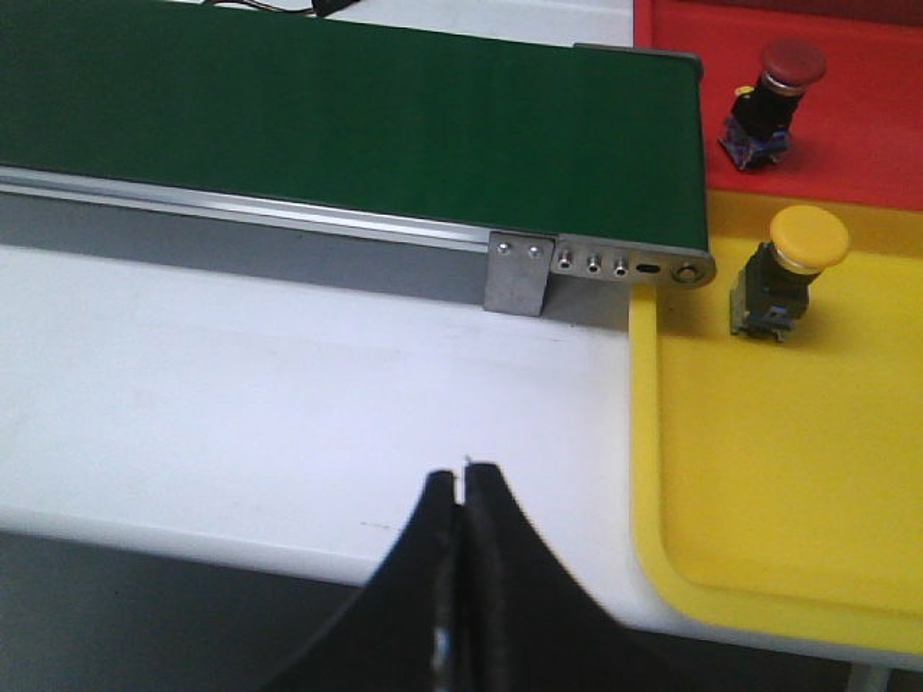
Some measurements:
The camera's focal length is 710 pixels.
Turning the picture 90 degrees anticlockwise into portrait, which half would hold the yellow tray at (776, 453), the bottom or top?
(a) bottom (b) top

(b)

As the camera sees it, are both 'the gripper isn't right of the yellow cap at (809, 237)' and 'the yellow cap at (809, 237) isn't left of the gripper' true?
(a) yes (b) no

(a)

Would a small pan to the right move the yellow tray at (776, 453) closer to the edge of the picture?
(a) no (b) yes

(a)

